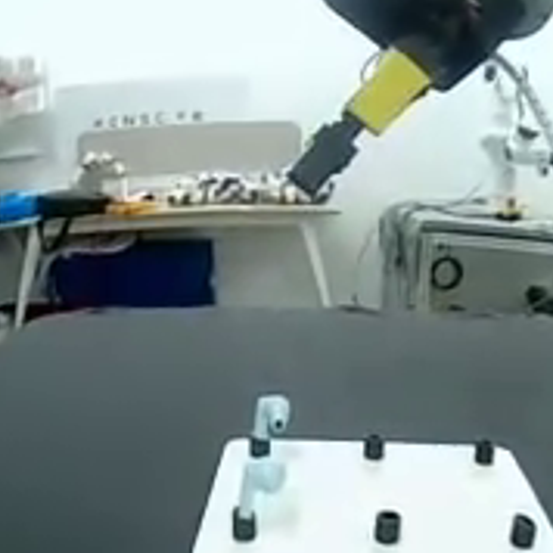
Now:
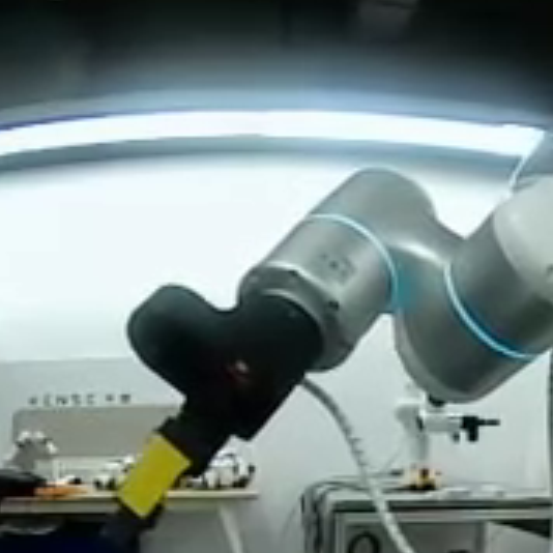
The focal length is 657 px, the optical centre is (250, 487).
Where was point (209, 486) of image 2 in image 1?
[289, 201]
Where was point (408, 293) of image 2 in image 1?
out of view
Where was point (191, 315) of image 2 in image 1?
out of view
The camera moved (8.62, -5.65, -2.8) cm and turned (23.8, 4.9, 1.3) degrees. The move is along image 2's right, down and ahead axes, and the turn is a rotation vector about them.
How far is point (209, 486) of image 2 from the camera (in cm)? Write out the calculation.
In image 1: (289, 201)
Lens distortion: too large to triangulate
Estimated depth ≈ 284.7 cm
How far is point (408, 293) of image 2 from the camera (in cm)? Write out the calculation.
In image 1: out of view, so can't triangulate
Estimated depth ≈ 47.1 cm
